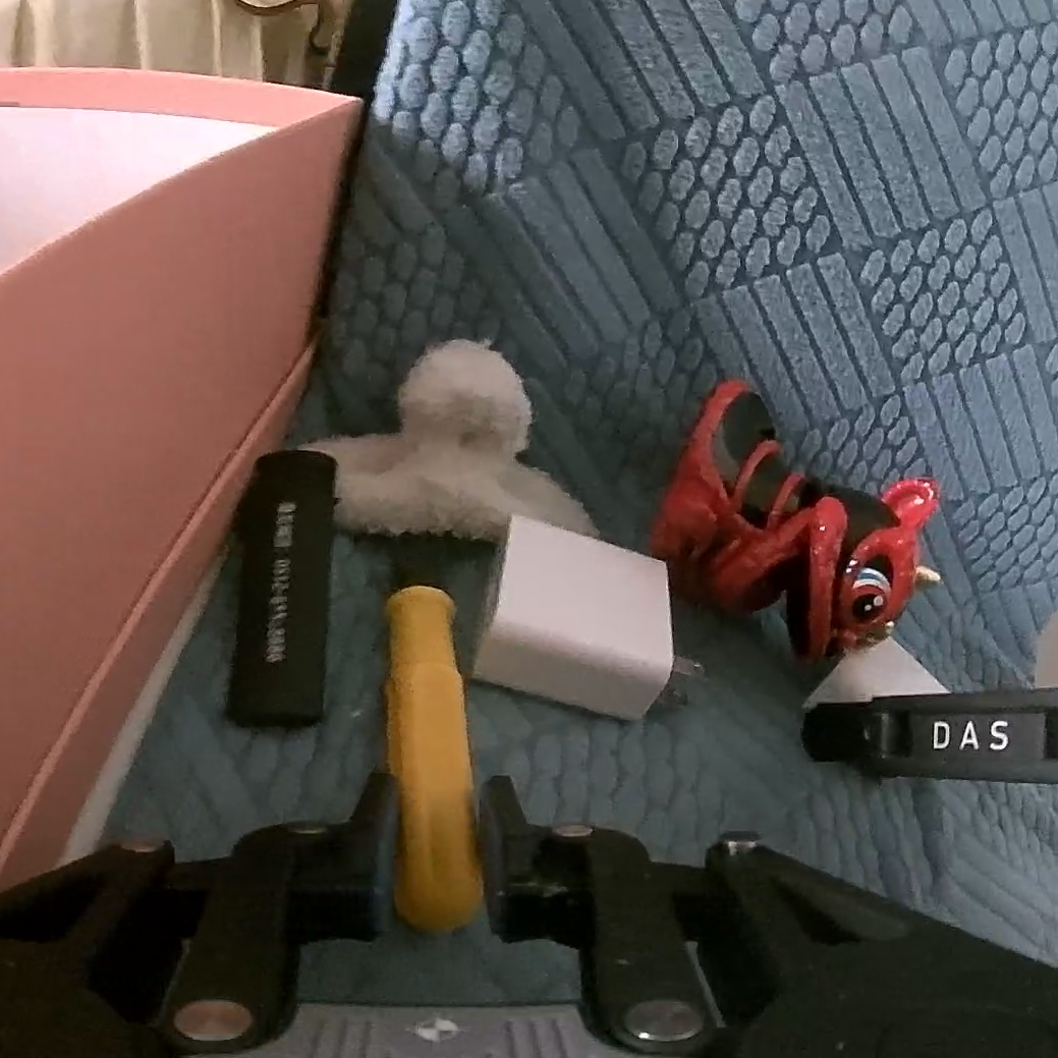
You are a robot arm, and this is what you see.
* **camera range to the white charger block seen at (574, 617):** 8 inches
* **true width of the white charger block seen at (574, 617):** 2 inches
